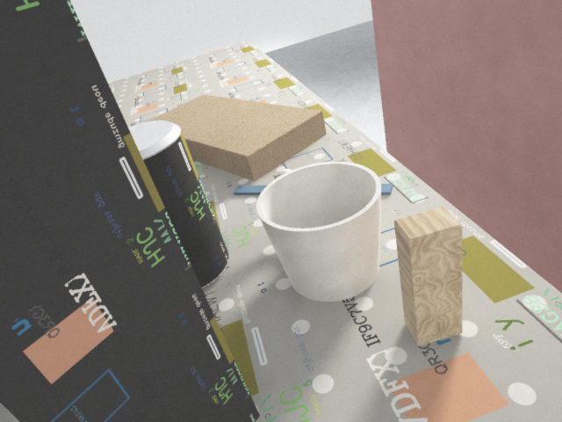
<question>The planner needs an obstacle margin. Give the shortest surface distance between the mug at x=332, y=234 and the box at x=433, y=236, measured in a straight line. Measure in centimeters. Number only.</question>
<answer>3.1</answer>
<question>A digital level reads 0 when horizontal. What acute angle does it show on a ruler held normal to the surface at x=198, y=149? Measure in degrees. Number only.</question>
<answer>0</answer>
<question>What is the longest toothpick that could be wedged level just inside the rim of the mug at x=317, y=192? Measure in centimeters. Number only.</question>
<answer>7.8</answer>
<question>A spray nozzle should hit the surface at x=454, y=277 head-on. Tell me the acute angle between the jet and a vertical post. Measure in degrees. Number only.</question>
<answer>90</answer>
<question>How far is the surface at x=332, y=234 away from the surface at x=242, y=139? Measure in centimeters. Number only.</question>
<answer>26.5</answer>
